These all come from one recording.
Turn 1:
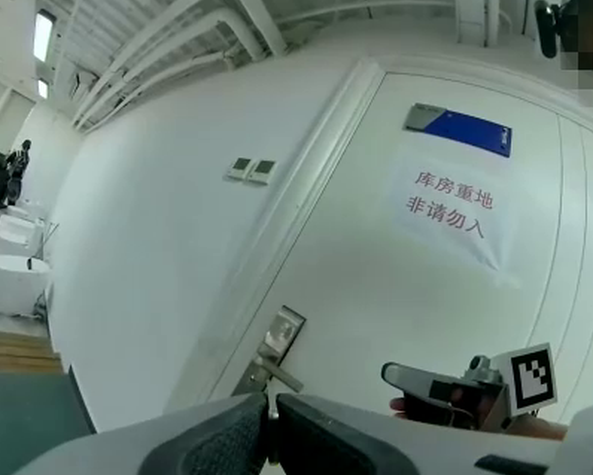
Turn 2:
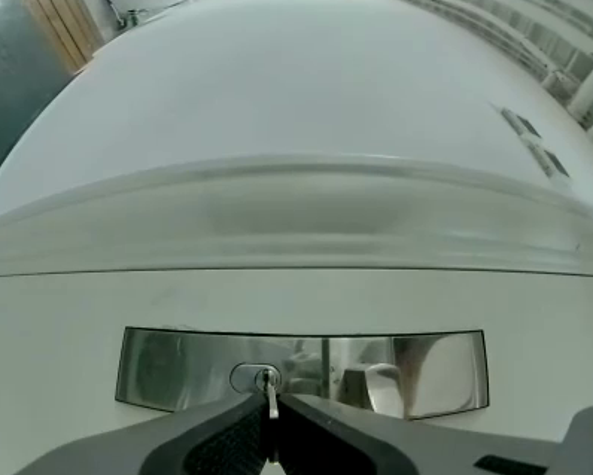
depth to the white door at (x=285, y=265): 19.6 cm
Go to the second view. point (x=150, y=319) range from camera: 16.5 cm
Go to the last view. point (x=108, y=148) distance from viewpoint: 28.3 cm
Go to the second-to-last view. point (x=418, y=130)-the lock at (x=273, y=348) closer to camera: the lock at (x=273, y=348)
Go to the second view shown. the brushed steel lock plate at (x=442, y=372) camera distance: 14.3 cm
